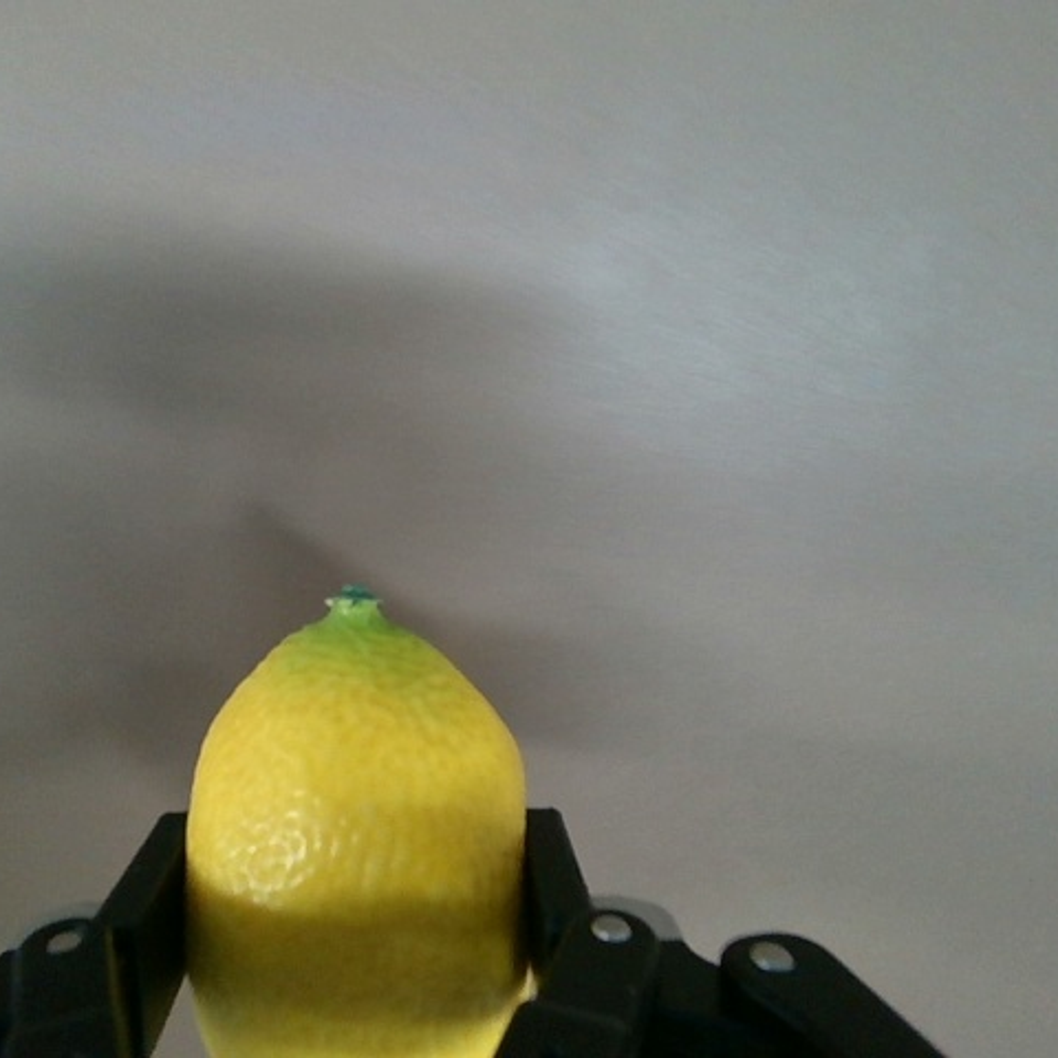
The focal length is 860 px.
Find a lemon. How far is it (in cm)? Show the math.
Pixel: (355, 816)
Edges: (188, 823), (523, 823)
Span in the image = 523 - 188 = 335 px
True span ≈ 5.5 cm
Distance = focal length * true span / span in the image = 860 * 5.5 / 335 = 14.1 cm
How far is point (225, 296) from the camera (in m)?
0.213
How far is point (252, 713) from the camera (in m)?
0.145
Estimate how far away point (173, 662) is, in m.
0.238
